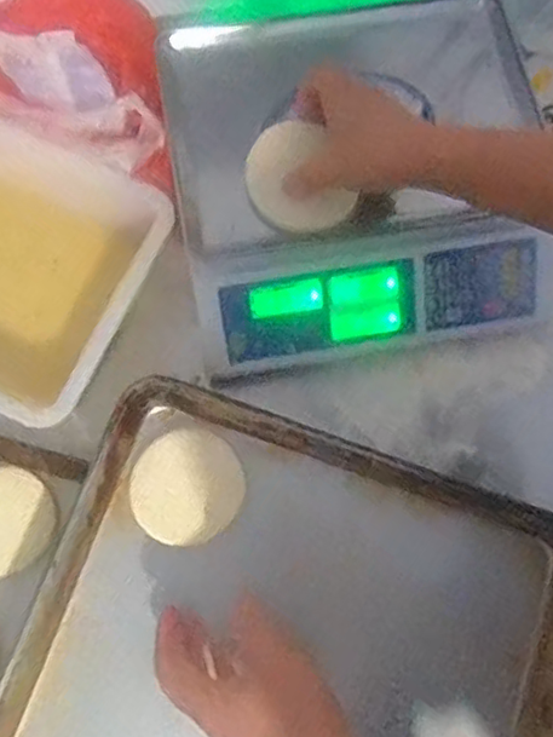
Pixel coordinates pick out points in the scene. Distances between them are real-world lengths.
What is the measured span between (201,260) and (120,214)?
0.430 feet

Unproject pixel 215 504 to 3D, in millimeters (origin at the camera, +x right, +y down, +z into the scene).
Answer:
(-52, 115, 625)

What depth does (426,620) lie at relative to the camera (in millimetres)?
608

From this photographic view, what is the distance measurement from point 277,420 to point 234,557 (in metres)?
0.123

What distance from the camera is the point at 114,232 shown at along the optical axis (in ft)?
2.352

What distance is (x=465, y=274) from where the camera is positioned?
66.6cm

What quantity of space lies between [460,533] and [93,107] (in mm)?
498

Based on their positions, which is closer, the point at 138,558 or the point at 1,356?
the point at 138,558

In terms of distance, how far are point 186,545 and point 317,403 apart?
0.582 feet

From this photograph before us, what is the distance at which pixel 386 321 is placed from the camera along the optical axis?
672 mm

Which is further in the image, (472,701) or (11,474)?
(11,474)

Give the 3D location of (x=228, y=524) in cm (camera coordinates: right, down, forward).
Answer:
(-4.2, 13.2, 62.4)

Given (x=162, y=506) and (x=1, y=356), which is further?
(x=1, y=356)

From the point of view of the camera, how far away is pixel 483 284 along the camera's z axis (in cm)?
67.3

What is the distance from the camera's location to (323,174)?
0.558 m

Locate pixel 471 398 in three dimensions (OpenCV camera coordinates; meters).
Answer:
(0.187, 0.028, 0.700)

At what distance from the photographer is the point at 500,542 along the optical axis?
60.5cm

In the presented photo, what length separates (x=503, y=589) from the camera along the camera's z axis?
601 mm

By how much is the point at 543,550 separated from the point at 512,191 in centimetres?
29.8

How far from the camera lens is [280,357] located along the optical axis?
0.672 meters

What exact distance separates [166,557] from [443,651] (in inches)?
9.39
